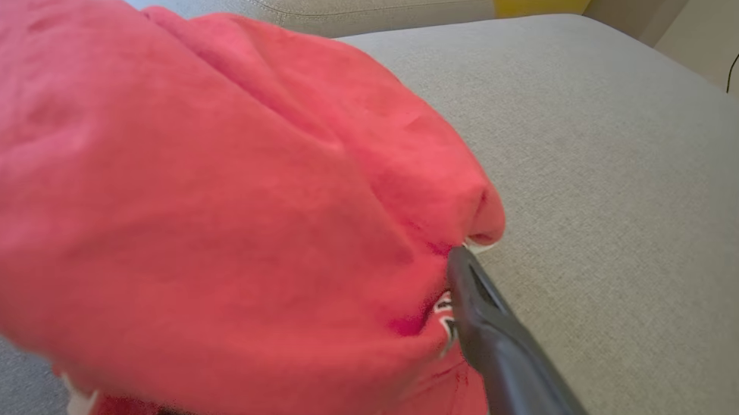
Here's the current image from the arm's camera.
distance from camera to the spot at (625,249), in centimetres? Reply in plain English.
The camera sees the spot at (625,249) at a depth of 26.0 centimetres.
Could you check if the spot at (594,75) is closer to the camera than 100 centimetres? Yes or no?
Yes
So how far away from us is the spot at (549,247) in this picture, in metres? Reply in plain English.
The range from the camera to the spot at (549,247) is 0.243 metres.
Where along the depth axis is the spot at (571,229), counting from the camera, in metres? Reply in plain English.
The distance between the lens and the spot at (571,229) is 0.260 metres.
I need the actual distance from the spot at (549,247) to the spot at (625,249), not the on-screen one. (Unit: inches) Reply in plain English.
The actual distance between the spot at (549,247) and the spot at (625,249) is close to 2.5 inches.
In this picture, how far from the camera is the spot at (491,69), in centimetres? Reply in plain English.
The spot at (491,69) has a depth from the camera of 40.8 centimetres.
